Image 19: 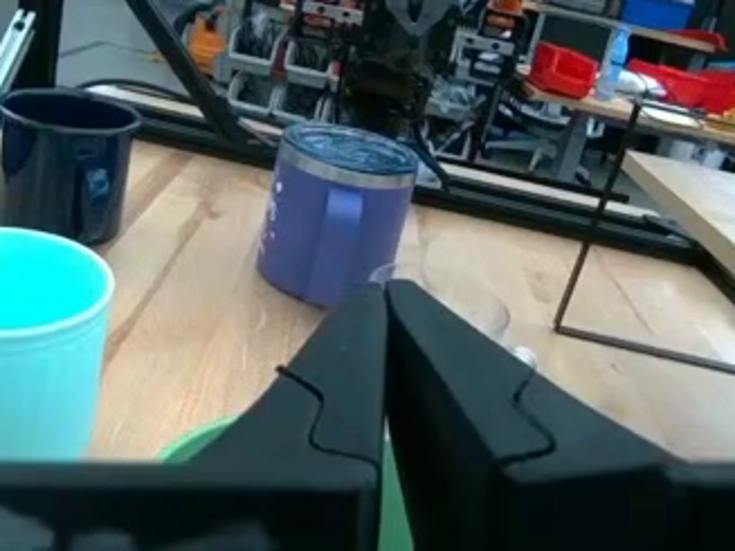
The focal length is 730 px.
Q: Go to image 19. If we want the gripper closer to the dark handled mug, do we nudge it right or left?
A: left
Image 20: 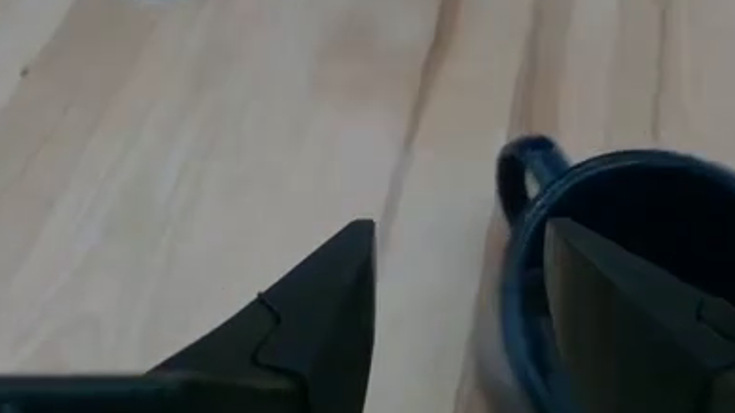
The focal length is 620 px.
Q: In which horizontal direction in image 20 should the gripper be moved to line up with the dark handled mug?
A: right
